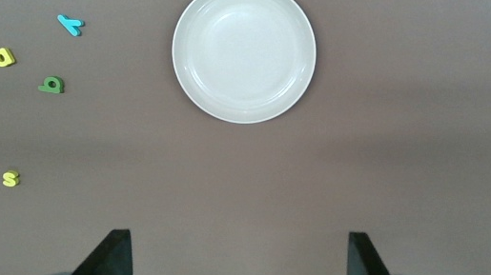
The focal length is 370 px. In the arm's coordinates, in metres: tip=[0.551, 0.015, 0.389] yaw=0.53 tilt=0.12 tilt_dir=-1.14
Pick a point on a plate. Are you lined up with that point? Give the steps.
Plate: pixel (244, 43)
Going straight down, the gripper lands at: (260, 84)
Offset right in the image ≈ -0.022 m
Offset up in the image ≈ 0.059 m
Image right, in the arm's axes = (cos(yaw), sin(yaw)) = (cos(0.53), sin(0.53)) = (0.863, 0.506)
Image up, in the arm's axes = (-sin(yaw), cos(yaw)) = (-0.506, 0.863)
Move = offset right × image right + offset up × image up = -0.022 × (0.863, 0.506) + 0.059 × (-0.506, 0.863) = (-0.049, 0.040) m
Target = tip + move = (0.551, 0.015) + (-0.049, 0.040) = (0.502, 0.055) m
Length of the move = √((-0.049)² + 0.040²) = 0.063 m
Lined up (within 0.02 m)? 0.063 ≥ 0.02, so no
